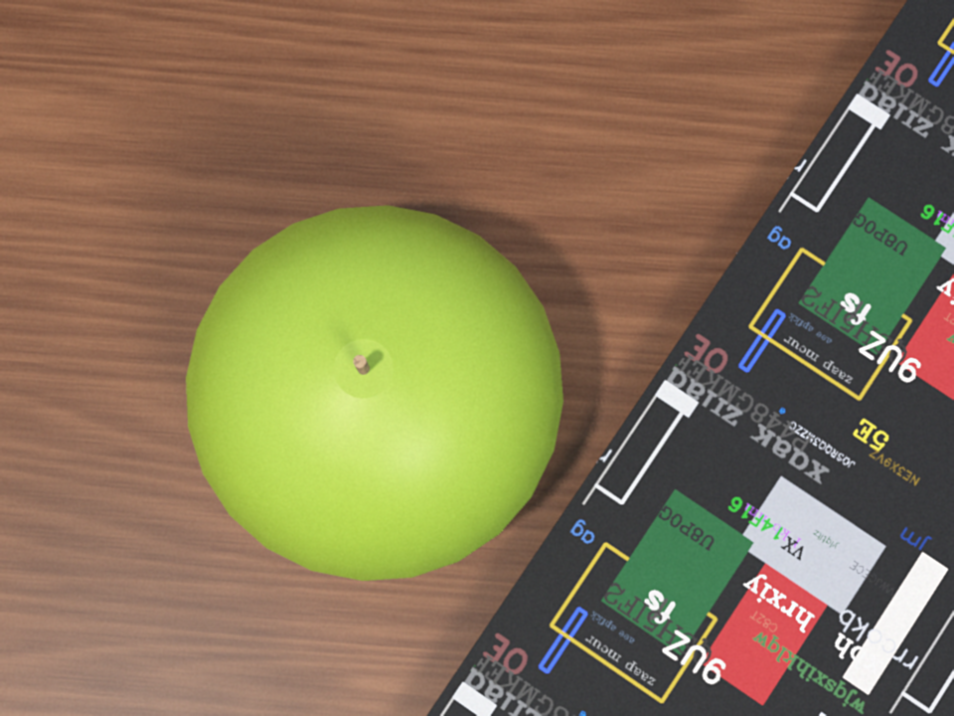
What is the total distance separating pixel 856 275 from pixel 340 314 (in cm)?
13.6

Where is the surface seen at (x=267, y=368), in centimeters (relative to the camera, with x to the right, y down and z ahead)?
(-4.2, 0.2, 32.4)

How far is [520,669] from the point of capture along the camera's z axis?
1.233 feet

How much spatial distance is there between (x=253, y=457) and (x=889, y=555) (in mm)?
153

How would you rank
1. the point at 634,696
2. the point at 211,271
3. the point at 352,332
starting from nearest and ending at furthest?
1. the point at 352,332
2. the point at 634,696
3. the point at 211,271

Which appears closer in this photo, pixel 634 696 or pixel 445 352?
pixel 445 352

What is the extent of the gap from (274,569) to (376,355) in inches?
3.58

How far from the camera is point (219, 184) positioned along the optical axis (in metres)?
0.404

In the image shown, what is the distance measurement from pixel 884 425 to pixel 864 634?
0.049 meters

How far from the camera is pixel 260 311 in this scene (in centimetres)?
32.8

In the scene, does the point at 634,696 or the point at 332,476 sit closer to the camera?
the point at 332,476

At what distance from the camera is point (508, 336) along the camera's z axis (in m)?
0.332

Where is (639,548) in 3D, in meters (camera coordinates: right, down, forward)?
(0.038, 0.045, 0.380)

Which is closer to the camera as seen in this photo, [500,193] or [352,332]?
[352,332]

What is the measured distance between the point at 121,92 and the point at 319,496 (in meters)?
0.139

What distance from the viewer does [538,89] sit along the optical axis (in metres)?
0.407

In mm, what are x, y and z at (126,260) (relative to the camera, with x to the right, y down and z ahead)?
(-87, -24, 401)

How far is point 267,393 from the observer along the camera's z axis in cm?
32.3

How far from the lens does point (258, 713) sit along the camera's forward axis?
0.385m

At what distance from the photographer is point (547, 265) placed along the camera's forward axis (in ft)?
1.315

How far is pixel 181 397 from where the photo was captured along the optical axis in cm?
39.6

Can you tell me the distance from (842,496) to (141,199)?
0.185 metres

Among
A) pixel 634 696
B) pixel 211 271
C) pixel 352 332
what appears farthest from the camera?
pixel 211 271
